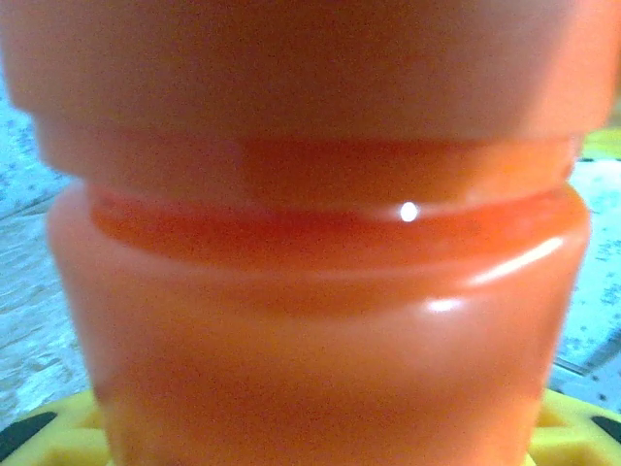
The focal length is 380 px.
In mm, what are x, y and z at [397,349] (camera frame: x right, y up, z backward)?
(8, -11, -37)

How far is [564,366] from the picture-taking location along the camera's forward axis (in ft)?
2.265

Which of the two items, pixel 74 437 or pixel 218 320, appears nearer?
pixel 218 320

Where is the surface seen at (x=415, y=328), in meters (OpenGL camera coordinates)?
(0.010, -0.009, -0.037)

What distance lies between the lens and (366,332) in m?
0.037

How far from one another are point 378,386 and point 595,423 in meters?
0.051

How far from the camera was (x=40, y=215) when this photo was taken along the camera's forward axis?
0.582 metres

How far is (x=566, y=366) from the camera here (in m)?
0.691

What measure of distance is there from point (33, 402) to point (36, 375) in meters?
0.031

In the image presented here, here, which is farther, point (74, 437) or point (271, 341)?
point (74, 437)

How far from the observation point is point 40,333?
42.3cm

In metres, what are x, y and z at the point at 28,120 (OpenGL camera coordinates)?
(-0.421, 0.166, -0.553)

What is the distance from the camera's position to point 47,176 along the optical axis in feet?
2.060

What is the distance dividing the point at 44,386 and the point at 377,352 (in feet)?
1.514

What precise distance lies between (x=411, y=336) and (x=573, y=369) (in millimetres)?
835

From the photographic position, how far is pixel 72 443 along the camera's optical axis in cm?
5.7

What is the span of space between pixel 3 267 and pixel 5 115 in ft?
0.689

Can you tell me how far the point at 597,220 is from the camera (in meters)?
0.503

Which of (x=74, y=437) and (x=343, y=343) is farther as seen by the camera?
(x=74, y=437)

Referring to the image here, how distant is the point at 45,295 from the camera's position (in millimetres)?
464
